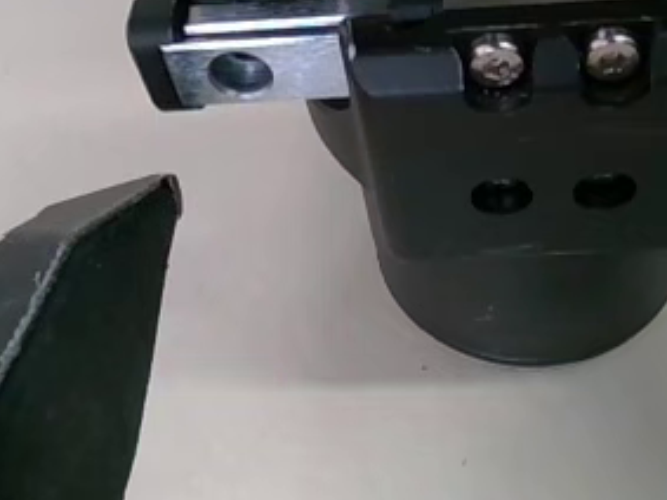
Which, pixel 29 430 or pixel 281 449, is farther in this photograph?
pixel 281 449

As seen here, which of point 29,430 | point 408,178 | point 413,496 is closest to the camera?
point 29,430

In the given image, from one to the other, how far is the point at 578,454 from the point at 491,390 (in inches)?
0.59

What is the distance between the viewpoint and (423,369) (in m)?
0.136

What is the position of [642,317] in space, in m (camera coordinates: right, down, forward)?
(0.043, 0.009, 0.129)

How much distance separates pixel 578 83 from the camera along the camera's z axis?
8.1 centimetres

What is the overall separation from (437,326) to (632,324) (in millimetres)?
28

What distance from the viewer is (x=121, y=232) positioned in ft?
0.285

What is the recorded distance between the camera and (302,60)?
9.0 centimetres

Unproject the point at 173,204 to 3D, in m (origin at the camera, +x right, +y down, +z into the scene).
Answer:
(-0.017, -0.005, 0.099)

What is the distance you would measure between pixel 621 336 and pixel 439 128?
5.7cm

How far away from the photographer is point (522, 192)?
0.096m

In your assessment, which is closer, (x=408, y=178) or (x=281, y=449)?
(x=408, y=178)

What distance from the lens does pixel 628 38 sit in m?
0.077

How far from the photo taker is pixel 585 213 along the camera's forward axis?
96mm

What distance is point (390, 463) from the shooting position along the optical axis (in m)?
0.129

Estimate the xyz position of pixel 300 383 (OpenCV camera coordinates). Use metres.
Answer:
(-0.004, 0.019, 0.138)

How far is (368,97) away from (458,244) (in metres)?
0.025

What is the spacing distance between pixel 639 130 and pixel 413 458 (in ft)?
0.201

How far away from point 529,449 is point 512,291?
2.3cm

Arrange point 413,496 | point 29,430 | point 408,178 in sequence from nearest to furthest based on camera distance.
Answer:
1. point 29,430
2. point 408,178
3. point 413,496

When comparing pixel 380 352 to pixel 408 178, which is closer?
pixel 408 178

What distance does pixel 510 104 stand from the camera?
8.4 centimetres
